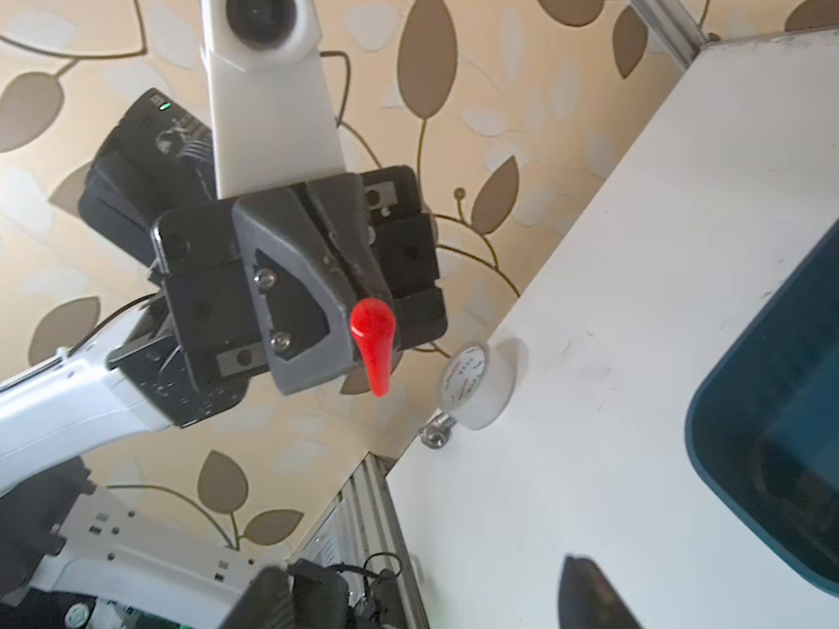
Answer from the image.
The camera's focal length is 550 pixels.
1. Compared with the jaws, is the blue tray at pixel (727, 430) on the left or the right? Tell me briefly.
Looks like right.
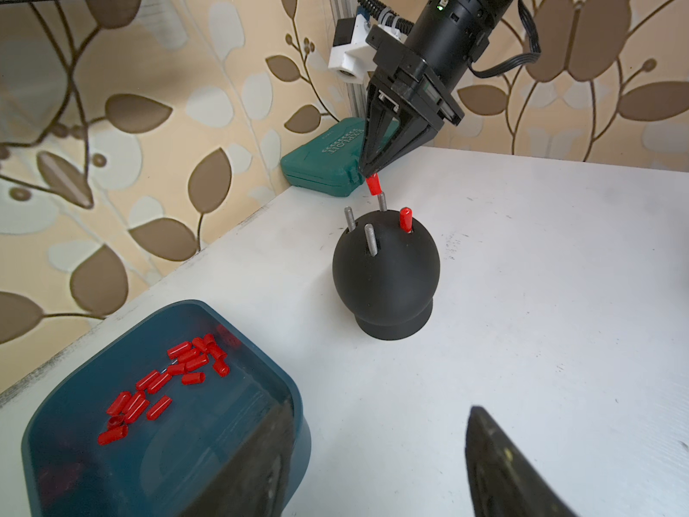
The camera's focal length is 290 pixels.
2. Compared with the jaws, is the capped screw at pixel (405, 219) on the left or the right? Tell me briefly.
Looks like right.
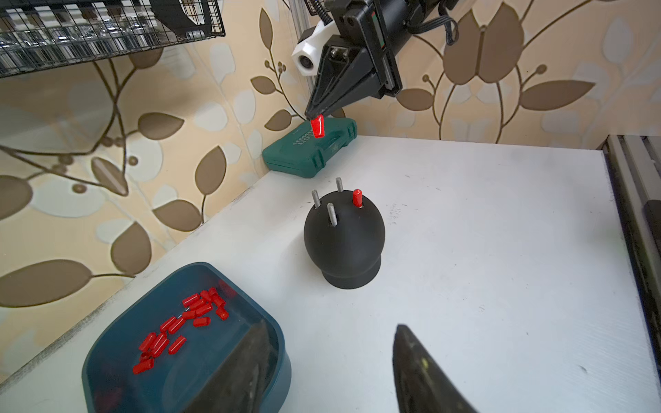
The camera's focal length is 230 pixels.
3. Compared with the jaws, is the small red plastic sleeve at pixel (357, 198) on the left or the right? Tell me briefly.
Looks like right.
